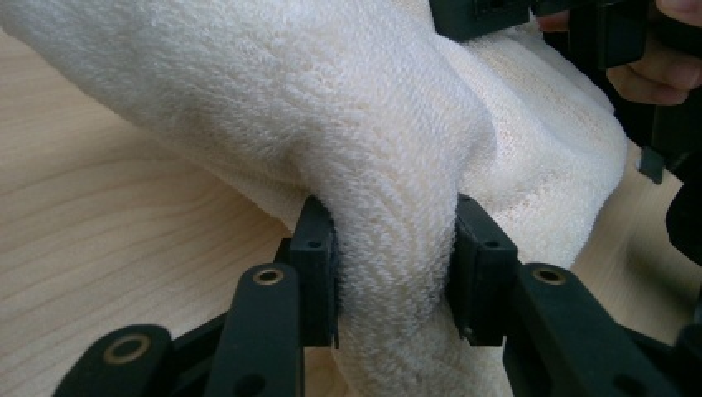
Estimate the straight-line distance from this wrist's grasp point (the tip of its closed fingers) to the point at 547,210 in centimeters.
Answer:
5.4

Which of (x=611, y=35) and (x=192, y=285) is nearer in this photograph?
(x=192, y=285)

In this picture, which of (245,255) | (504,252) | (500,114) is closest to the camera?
(504,252)

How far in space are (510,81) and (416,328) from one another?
4.80 inches

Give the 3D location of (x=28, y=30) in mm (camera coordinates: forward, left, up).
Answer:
(83, 74, 39)

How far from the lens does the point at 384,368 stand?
8.3cm

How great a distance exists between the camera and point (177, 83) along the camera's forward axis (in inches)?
3.07

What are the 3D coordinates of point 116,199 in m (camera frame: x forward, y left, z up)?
(0.152, 0.100, 0.000)

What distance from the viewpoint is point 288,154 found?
0.086 metres

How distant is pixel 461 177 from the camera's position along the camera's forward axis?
100 millimetres

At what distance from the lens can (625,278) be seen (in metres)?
0.225

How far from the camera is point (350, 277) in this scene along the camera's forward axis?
0.269ft

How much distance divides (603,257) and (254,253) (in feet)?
0.711

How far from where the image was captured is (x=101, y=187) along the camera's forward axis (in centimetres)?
15.2

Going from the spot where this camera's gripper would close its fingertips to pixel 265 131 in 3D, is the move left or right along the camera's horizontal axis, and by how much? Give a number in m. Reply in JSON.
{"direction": "left", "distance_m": 0.029}

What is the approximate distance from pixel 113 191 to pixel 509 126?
160mm

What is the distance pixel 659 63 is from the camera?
17.4 cm

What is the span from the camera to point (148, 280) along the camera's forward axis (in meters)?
0.139

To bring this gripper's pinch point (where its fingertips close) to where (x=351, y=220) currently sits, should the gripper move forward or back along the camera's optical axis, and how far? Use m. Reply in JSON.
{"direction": "back", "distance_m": 0.031}

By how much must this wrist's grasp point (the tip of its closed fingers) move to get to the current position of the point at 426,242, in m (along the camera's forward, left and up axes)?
(-0.031, -0.008, -0.003)

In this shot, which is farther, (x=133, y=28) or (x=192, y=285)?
(x=192, y=285)

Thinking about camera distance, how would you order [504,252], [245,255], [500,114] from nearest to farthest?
1. [504,252]
2. [500,114]
3. [245,255]

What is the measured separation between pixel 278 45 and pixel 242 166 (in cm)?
3.2

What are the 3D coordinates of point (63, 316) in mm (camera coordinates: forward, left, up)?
(124, 100, -41)

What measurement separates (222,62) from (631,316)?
25.4 centimetres

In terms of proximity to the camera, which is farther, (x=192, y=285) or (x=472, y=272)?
(x=192, y=285)
